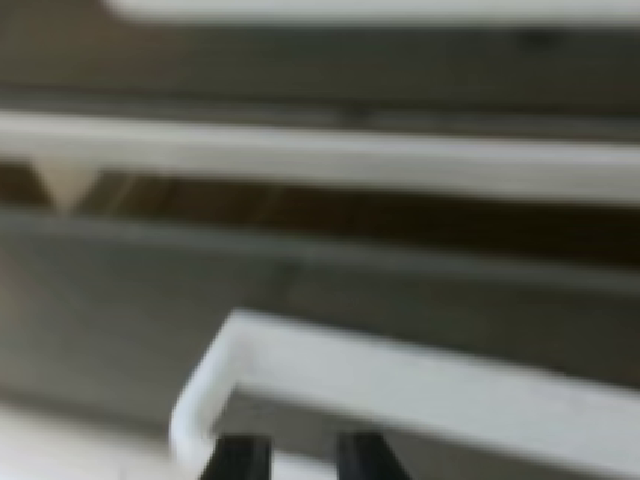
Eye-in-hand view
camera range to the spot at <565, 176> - 15.3 cm
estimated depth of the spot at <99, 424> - 27.0 cm
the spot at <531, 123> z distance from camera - 15.5 cm
